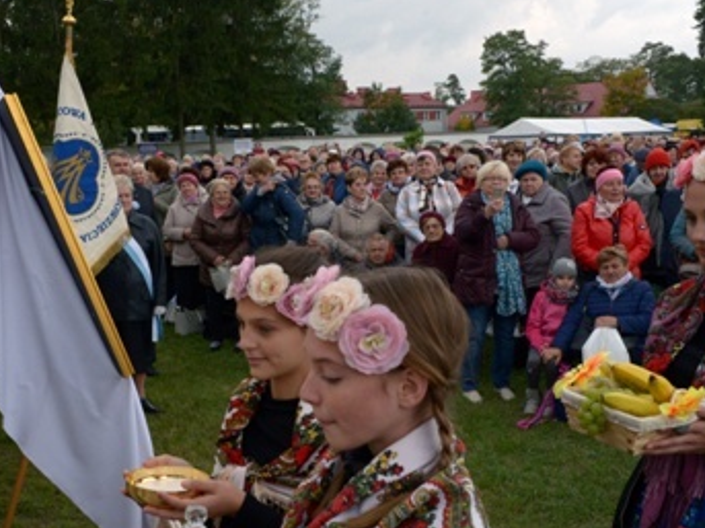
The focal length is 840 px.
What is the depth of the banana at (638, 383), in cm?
273.6
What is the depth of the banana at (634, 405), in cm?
262.7
